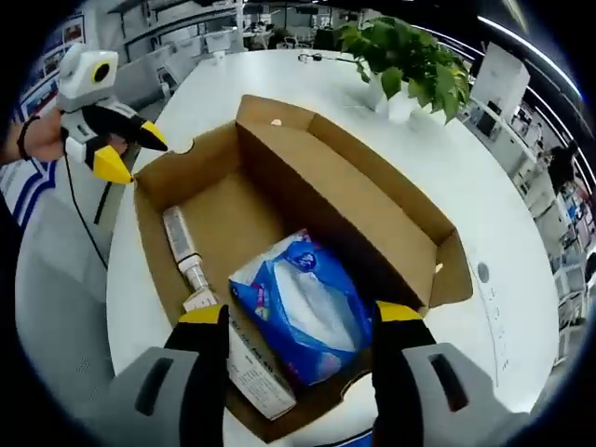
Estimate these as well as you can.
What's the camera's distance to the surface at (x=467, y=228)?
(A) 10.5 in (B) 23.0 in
A
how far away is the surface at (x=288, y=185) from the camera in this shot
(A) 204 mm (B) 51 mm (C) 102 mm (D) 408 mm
A
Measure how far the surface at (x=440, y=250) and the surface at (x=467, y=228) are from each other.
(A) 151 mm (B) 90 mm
A
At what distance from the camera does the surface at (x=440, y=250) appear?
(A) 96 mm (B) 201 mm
B
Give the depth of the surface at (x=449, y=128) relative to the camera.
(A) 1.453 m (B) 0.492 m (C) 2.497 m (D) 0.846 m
B
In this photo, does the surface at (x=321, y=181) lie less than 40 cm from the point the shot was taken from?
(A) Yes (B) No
A
